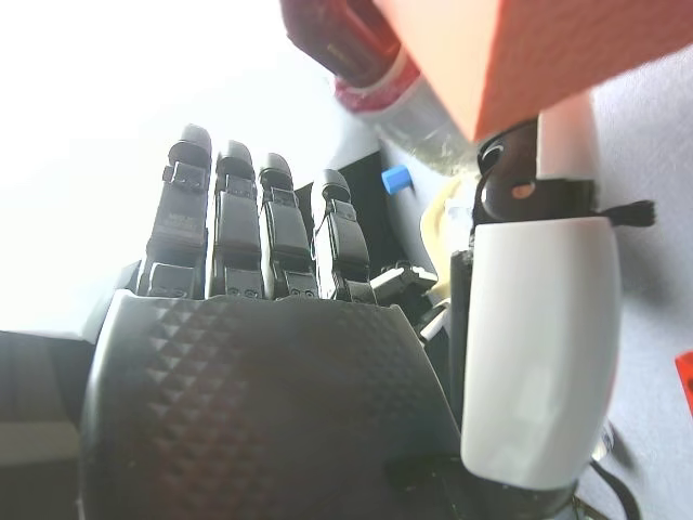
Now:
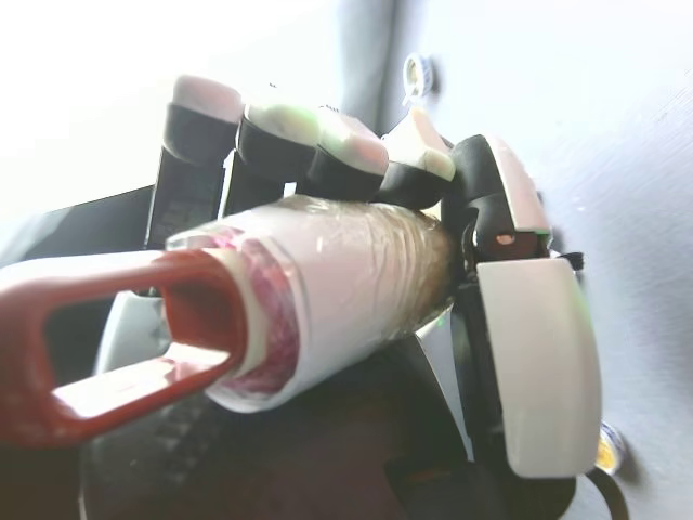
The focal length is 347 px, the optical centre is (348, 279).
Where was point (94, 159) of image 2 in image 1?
[146, 224]
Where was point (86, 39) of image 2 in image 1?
[121, 138]
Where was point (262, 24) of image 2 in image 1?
[253, 89]
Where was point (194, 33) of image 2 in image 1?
[200, 111]
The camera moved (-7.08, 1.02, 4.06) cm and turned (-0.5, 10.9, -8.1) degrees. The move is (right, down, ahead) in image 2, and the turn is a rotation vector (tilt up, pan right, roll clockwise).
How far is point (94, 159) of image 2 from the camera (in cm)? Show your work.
In image 1: (146, 224)
Lens distortion: too large to triangulate
Estimated depth ≈ 39.7 cm
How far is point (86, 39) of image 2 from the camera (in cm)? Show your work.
In image 1: (121, 138)
Lens distortion: too large to triangulate
Estimated depth ≈ 30.2 cm
